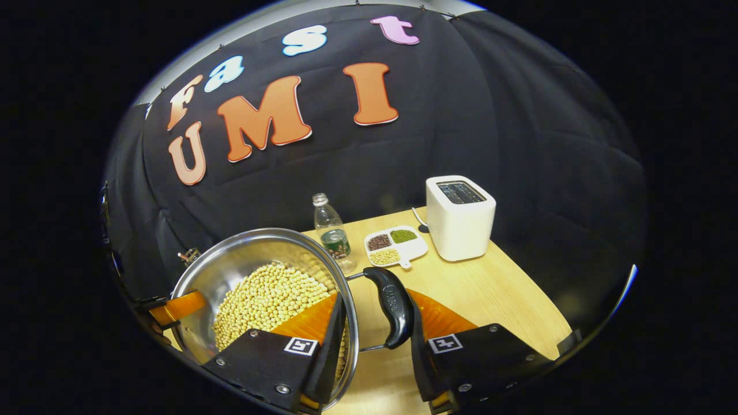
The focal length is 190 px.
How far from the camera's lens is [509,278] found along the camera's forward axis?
0.29 meters

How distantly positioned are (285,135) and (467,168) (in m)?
0.79

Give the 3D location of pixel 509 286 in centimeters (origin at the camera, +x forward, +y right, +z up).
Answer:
(27.2, 29.5, -17.6)

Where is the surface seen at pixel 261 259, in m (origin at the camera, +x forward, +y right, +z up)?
(0.203, -0.140, -0.069)

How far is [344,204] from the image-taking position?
2.487 ft

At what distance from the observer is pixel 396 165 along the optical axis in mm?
722

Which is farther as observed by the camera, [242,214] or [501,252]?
[242,214]

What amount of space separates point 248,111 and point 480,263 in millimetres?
940

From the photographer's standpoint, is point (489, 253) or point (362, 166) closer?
point (489, 253)

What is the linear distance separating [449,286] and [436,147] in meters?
0.63

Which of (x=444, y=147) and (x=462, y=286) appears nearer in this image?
(x=462, y=286)

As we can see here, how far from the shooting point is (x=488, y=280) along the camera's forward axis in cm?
31.0

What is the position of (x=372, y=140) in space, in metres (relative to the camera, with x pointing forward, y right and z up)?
(0.660, 0.013, 0.311)

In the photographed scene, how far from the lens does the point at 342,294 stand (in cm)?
12.1

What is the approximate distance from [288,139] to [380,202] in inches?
18.82

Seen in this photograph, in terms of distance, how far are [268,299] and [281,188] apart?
0.60 m

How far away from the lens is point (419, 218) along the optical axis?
601 mm

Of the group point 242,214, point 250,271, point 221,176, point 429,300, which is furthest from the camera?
point 242,214

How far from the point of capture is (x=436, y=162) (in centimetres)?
74.3

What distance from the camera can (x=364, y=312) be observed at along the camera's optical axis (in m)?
0.31

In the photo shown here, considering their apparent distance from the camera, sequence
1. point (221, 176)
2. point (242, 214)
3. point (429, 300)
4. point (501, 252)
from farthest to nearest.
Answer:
point (242, 214) > point (221, 176) > point (501, 252) > point (429, 300)

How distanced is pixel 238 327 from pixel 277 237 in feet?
0.46

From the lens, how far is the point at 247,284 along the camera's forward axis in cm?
18.9
